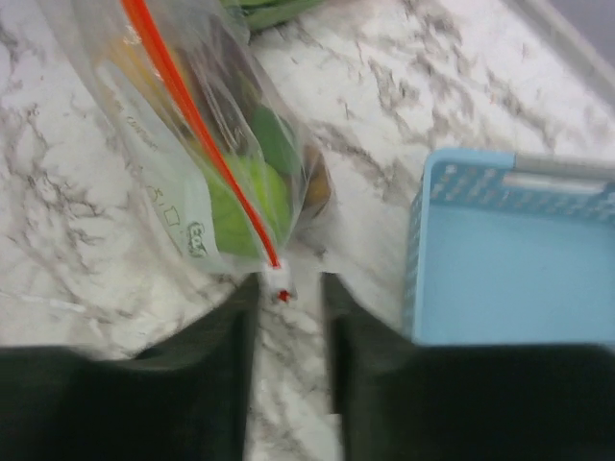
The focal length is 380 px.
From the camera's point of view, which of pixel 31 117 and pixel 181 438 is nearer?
pixel 181 438

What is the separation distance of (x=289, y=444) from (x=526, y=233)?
275mm

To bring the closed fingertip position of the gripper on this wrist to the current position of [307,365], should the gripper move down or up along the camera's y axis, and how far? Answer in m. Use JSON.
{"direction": "down", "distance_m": 0.094}

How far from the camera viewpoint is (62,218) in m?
0.357

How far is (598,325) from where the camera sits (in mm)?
318

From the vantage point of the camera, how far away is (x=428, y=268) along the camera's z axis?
335 millimetres

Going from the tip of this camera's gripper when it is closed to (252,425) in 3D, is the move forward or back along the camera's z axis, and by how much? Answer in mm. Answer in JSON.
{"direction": "forward", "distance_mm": 158}

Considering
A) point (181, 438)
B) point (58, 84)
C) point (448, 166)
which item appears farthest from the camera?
point (58, 84)

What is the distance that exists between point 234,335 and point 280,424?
0.811 feet

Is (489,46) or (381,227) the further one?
(489,46)

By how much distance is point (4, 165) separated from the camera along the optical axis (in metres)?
0.372

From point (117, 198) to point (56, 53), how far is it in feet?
0.625

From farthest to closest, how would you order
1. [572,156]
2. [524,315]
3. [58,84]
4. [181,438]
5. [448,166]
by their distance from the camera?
[58,84] → [572,156] → [524,315] → [448,166] → [181,438]

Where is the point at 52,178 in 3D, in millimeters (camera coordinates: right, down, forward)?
(-252, -53, 368)

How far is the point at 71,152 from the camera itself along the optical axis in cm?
37.4

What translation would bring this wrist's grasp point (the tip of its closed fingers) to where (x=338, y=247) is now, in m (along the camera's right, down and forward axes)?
(0.033, -0.005, 0.195)

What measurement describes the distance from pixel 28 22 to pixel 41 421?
542mm

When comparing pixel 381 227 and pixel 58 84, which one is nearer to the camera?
pixel 381 227

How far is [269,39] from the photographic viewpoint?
40.3 cm

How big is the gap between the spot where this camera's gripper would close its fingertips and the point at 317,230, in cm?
20.1

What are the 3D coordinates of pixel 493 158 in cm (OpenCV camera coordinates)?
(13.4, -5.3, 27.3)

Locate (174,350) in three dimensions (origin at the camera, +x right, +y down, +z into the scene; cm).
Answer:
(-2.7, 2.4, 7.5)

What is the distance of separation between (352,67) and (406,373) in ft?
1.304

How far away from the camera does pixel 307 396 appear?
0.312 m

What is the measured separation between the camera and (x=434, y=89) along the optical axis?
38.4 cm

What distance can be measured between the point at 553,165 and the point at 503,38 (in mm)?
205

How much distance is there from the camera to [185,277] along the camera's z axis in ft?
1.115
